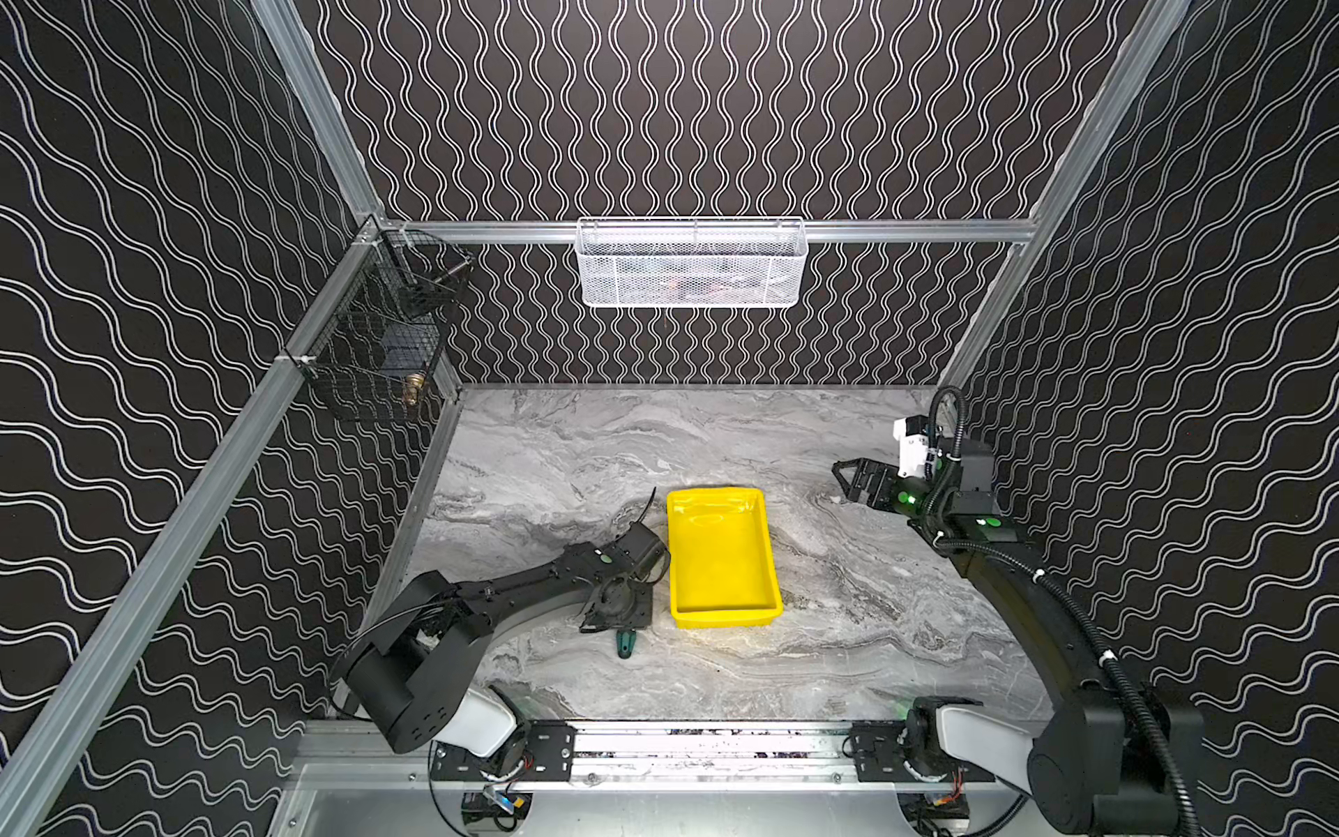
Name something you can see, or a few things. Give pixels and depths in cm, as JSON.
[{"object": "yellow plastic bin", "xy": [722, 561], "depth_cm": 93.5}, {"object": "aluminium base rail", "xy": [604, 755], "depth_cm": 76.7}]
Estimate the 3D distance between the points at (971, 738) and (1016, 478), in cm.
60.7
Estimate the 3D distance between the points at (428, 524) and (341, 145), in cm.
65.5
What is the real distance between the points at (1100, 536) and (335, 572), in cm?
122.5
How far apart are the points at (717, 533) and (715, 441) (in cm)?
23.2
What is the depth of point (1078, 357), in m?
1.21
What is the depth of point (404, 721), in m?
0.43
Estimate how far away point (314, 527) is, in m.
0.80
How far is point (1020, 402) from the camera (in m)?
1.01
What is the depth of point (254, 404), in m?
0.66
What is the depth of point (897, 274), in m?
1.05
